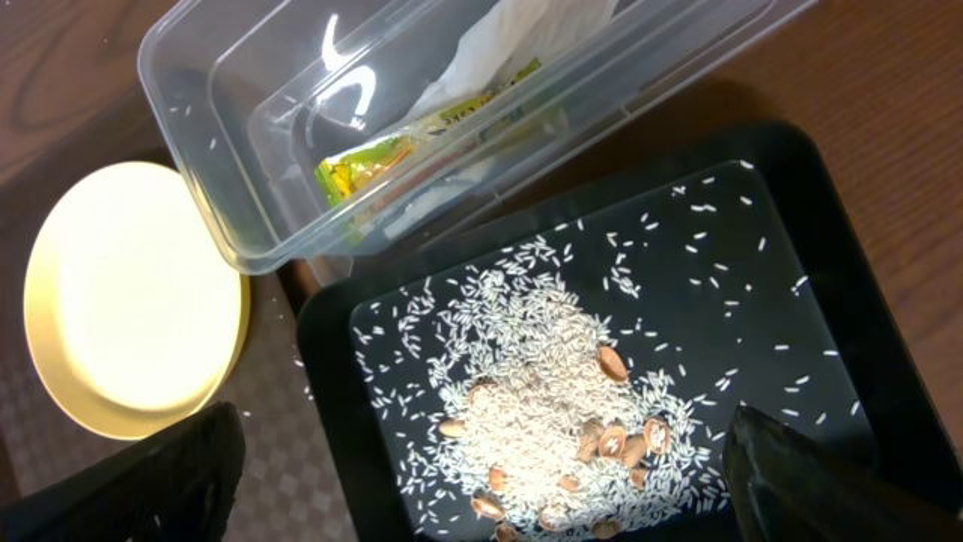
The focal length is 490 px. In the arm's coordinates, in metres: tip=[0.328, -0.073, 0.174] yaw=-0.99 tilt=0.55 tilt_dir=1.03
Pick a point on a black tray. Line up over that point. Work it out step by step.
Black tray: pixel (914, 464)
Going straight down, the gripper lands at: (562, 351)
Offset right in the picture ≈ 0.154 m
Offset up in the picture ≈ -0.042 m
Picture right, in the arm's axes = (cos(yaw), sin(yaw)) = (cos(-0.99), sin(-0.99)) = (0.549, -0.836)
Picture up, in the arm's axes = (-sin(yaw), cos(yaw)) = (0.836, 0.549)
Move = offset right × picture right + offset up × picture up = 0.154 × (0.549, -0.836) + (-0.042) × (0.836, 0.549) = (0.049, -0.152) m
New position = tip + move = (0.328, -0.073) + (0.049, -0.152) = (0.377, -0.225) m
Distance to move = √(0.049² + (-0.152)²) = 0.160 m
Lined up already (within 0.02 m)? 0.160 ≥ 0.02, so no
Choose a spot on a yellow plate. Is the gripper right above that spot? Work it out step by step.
Yellow plate: pixel (136, 292)
Going straight down, the gripper lands at: (562, 351)
Offset right in the picture ≈ -0.299 m
Offset up in the picture ≈ 0.031 m
Picture right, in the arm's axes = (cos(yaw), sin(yaw)) = (cos(-0.99), sin(-0.99)) = (0.549, -0.836)
Picture up, in the arm's axes = (-sin(yaw), cos(yaw)) = (0.836, 0.549)
Move = offset right × picture right + offset up × picture up = -0.299 × (0.549, -0.836) + 0.031 × (0.836, 0.549) = (-0.138, 0.267) m
New position = tip + move = (0.328, -0.073) + (-0.138, 0.267) = (0.190, 0.194) m
Distance to move = √((-0.138)² + 0.267²) = 0.301 m
Lined up (within 0.02 m)? 0.301 ≥ 0.02, so no
